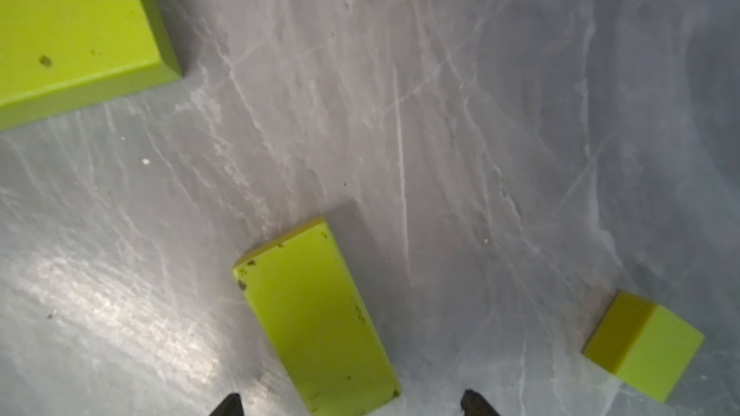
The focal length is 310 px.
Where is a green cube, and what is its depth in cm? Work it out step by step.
Pixel: (643, 345)
Endpoints: (620, 379), (666, 308)
Apparent size = √((666 - 620)² + (379 - 308)²) = 85 px
Actual size ≈ 3.0 cm
Distance = focal length · actual size / apparent size = 310 · 3.0 / 85 = 10.9 cm
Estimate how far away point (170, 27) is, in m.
0.089
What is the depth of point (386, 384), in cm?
10.1
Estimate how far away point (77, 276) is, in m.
0.095
